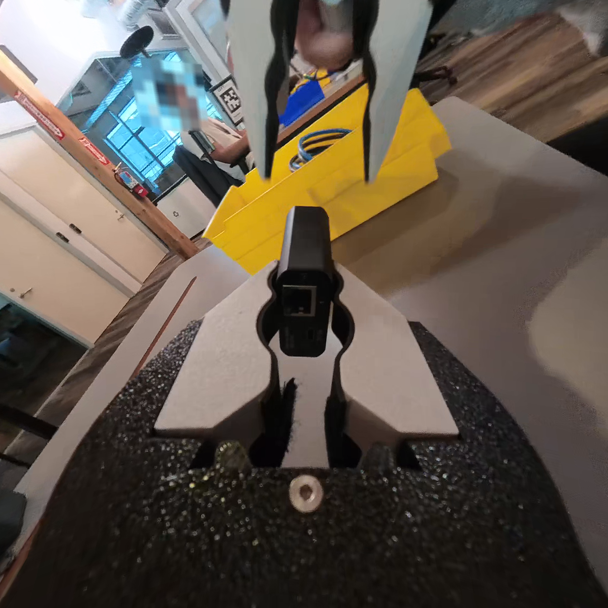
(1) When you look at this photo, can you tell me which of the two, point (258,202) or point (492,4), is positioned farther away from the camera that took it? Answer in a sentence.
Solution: Comparing how far point (258,202) and point (492,4) are from the camera, the farther is point (258,202).
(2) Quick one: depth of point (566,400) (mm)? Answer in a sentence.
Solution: The depth of point (566,400) is 138 mm.
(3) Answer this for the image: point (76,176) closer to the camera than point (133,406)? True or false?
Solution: false
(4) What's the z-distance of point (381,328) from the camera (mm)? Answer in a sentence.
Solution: The depth at point (381,328) is 93 mm.
